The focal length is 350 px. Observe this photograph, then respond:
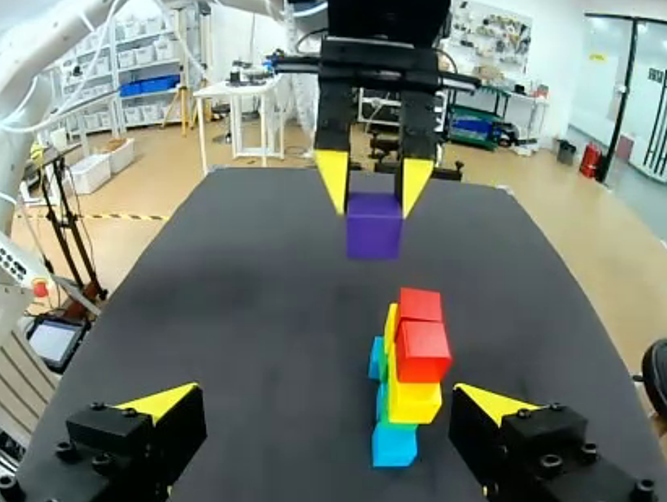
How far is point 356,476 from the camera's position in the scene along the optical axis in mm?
231

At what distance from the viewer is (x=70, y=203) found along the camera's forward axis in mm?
2253

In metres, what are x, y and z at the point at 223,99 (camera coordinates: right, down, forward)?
(-1.297, -1.791, 3.629)

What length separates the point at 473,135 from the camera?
3802 millimetres

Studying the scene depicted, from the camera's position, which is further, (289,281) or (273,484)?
(289,281)

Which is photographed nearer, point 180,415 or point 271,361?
point 180,415

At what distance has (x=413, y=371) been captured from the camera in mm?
202

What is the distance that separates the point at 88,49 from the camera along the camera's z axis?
328.7 centimetres

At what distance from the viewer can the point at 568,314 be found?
0.39m

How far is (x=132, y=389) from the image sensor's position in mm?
277

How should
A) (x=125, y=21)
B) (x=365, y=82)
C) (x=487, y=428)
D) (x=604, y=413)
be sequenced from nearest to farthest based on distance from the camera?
(x=487, y=428) < (x=365, y=82) < (x=604, y=413) < (x=125, y=21)

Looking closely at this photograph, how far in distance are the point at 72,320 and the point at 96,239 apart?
130.3 centimetres

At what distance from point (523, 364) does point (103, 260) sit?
2029 millimetres

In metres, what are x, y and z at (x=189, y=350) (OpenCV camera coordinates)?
(-0.152, 0.102, 0.327)

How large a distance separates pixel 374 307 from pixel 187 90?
14.014 ft

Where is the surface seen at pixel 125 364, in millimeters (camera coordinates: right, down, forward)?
(-220, 117, 300)

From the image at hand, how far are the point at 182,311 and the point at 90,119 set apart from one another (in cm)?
522.7

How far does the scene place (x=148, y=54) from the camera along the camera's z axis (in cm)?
342.5

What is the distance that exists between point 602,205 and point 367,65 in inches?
148.72

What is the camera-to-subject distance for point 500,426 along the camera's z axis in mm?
68

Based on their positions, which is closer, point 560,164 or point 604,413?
point 604,413

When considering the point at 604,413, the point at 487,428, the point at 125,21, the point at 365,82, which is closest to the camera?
the point at 487,428

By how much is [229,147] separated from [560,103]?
4.47 metres
